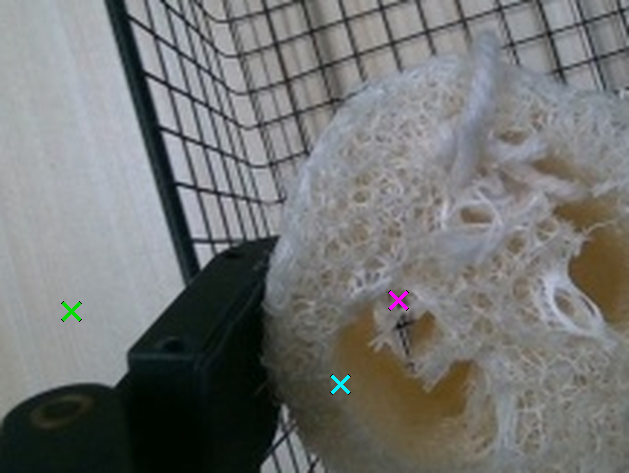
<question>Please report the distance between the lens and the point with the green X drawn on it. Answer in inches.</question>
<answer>9.3</answer>
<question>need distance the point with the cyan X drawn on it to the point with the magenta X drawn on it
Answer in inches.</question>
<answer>0.4</answer>
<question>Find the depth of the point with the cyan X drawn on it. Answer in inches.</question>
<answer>2.7</answer>
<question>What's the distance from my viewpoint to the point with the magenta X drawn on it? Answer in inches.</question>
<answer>2.7</answer>
